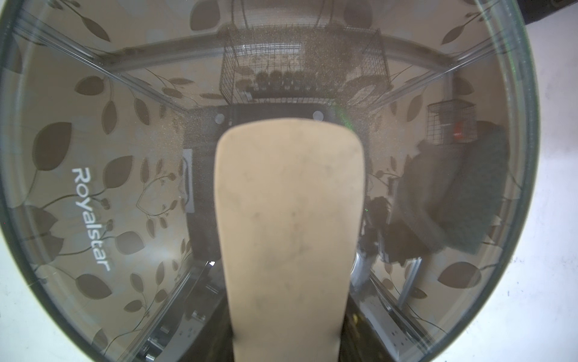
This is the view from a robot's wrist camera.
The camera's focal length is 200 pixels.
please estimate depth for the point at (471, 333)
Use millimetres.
I'd say 262mm.

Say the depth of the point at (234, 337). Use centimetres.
About 6.9cm.

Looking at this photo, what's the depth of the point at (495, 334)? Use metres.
It's 0.265m away.

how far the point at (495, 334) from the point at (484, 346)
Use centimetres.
Best guess: 2.1cm.

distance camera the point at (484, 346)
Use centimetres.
It's roughly 26.7cm from the lens.

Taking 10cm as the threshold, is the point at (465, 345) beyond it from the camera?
yep

